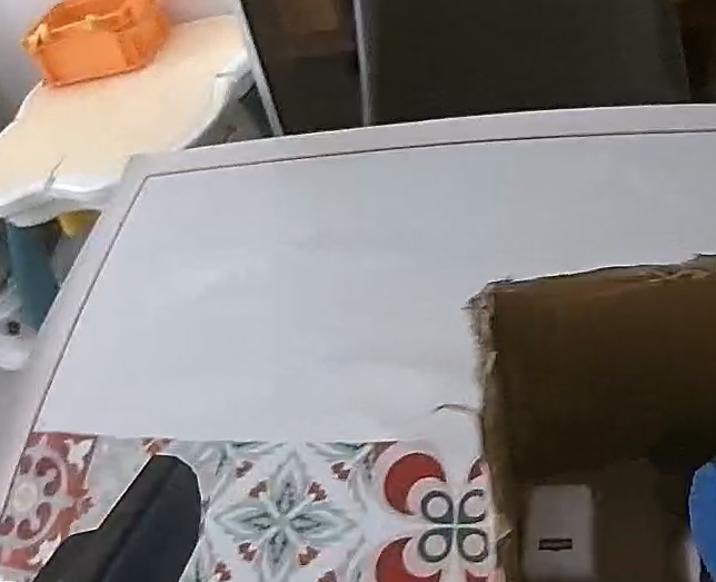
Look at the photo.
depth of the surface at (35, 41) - 1.299 m.
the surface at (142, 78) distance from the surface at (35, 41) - 0.284 m.
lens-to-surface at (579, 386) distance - 0.255 m.
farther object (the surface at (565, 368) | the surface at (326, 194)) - The surface at (326, 194).
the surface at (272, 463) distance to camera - 0.374 m.
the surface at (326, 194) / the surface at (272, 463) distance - 0.225 m.
